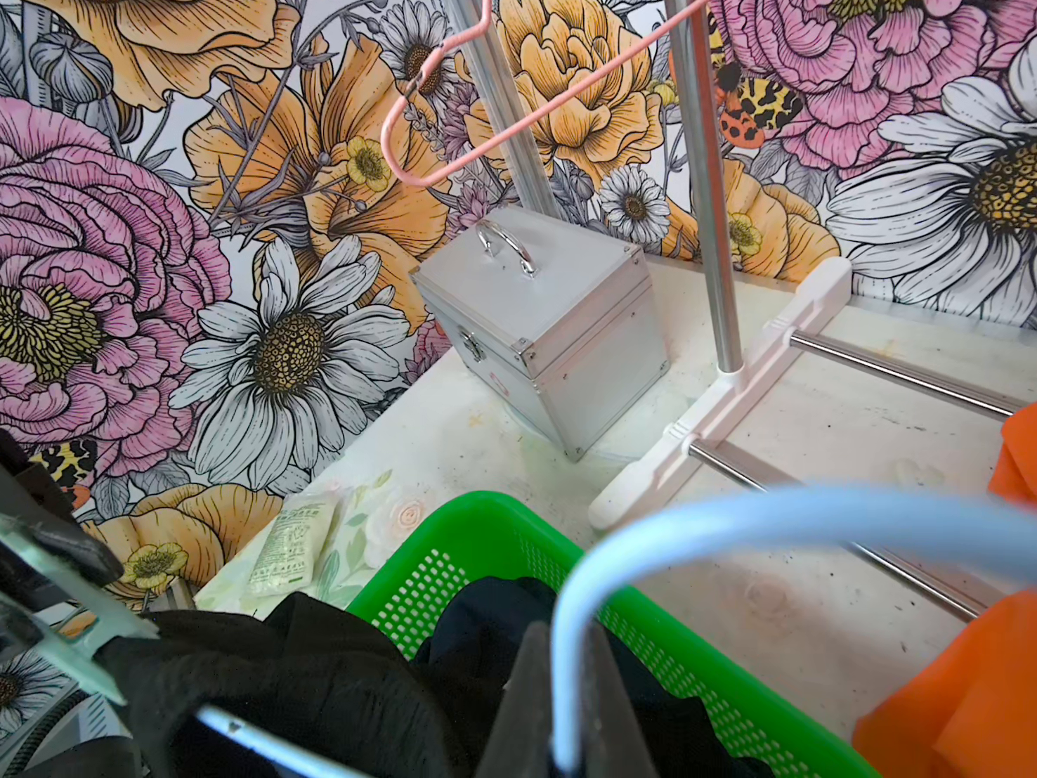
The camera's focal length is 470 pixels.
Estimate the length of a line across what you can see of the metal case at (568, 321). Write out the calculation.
True size ≈ 25.4 cm
Edges: (473, 226), (641, 393)
Size in the image = √((641 - 473)² + (393 - 226)²) = 237 px
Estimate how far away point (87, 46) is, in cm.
42.1
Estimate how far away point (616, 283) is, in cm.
44.6
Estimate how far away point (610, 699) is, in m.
0.071
